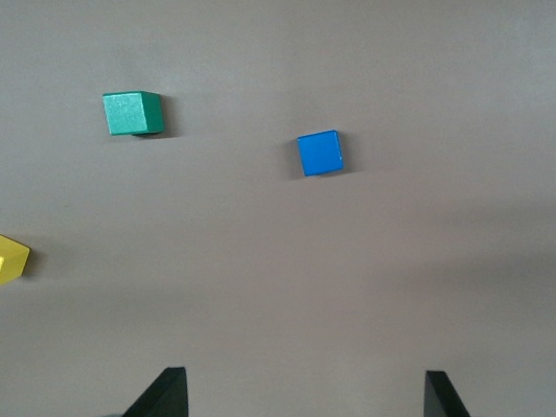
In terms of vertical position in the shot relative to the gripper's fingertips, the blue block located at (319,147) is further up.
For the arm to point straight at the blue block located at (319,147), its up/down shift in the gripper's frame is 123 mm up.
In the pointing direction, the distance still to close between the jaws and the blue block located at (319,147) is 341 mm.
